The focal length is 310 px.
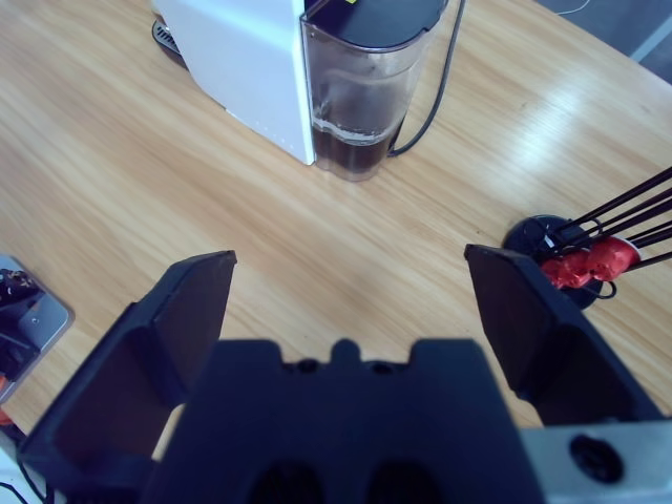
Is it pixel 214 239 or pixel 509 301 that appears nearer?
pixel 509 301

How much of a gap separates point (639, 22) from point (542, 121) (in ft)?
5.82

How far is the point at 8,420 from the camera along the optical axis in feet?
0.91

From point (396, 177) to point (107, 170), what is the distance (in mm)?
323

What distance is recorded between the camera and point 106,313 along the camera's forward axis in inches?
12.01

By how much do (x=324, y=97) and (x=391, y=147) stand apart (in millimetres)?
122

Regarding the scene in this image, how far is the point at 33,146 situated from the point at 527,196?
0.57m

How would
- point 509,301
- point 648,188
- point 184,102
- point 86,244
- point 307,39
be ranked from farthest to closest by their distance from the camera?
1. point 184,102
2. point 86,244
3. point 648,188
4. point 307,39
5. point 509,301

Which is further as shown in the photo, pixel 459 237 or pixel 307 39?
pixel 459 237

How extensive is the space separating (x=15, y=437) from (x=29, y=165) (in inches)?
11.24

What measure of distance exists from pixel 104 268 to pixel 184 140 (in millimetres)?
164

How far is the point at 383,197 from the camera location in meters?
0.35

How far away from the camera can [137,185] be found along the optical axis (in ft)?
1.12

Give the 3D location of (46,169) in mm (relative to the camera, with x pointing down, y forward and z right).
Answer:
(-109, 340, -333)

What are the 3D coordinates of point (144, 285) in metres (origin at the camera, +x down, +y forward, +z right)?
(0.018, 0.314, -0.202)

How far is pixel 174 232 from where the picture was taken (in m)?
0.33

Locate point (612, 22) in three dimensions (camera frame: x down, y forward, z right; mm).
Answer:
(-1222, 1476, 1339)

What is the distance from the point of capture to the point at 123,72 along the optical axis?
37.7 centimetres

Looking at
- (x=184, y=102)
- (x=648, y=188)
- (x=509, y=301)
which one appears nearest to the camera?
(x=509, y=301)

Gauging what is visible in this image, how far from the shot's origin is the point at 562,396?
0.265 feet

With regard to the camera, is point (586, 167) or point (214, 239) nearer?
point (214, 239)

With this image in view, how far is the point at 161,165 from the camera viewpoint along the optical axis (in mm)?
348

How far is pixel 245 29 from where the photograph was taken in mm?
228
